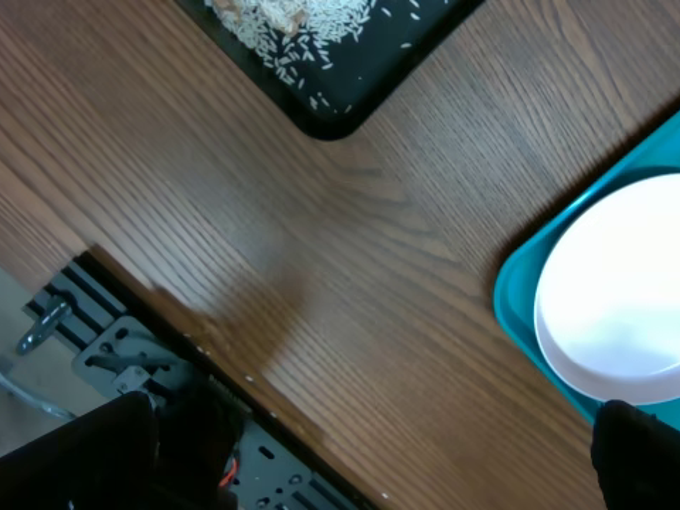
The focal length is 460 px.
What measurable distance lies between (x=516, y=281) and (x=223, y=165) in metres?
0.233

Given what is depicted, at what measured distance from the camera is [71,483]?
0.242 feet

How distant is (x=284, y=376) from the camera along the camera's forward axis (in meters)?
0.386

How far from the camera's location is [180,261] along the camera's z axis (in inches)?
14.10

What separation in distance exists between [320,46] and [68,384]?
145.4 cm

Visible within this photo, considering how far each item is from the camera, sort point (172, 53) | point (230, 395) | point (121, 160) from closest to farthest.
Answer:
point (172, 53) → point (121, 160) → point (230, 395)

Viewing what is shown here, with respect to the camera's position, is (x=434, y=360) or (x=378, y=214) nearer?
(x=378, y=214)

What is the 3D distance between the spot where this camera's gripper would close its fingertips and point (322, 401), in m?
0.312

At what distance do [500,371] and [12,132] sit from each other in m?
0.405

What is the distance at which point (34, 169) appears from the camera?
0.341m

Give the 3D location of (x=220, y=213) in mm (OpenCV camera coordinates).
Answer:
(-86, -30, 344)

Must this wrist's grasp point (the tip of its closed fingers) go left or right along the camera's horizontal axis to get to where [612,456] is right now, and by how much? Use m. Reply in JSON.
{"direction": "right", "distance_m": 0.046}

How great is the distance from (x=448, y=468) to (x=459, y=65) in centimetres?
33.9

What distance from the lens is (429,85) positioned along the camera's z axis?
0.306 metres

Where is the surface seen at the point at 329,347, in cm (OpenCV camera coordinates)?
(-0.8, 7.5, 37.6)

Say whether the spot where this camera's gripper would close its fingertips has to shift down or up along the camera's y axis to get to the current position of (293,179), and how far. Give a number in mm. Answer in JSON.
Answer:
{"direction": "up", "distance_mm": 88}

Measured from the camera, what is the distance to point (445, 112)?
12.25 inches

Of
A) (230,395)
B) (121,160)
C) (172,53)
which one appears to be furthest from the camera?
(230,395)

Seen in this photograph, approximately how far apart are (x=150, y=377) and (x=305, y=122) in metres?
0.221

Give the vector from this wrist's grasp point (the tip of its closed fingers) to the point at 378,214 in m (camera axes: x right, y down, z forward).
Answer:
(0.022, -0.064, 0.242)

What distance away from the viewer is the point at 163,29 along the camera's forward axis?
0.305m

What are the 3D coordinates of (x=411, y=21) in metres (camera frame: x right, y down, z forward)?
(0.046, -0.148, 0.289)

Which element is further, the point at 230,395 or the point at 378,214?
the point at 230,395

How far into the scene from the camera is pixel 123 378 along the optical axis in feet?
1.176

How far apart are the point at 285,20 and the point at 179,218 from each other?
0.514 ft

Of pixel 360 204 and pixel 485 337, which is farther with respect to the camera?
pixel 485 337

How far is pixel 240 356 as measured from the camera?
0.382 meters
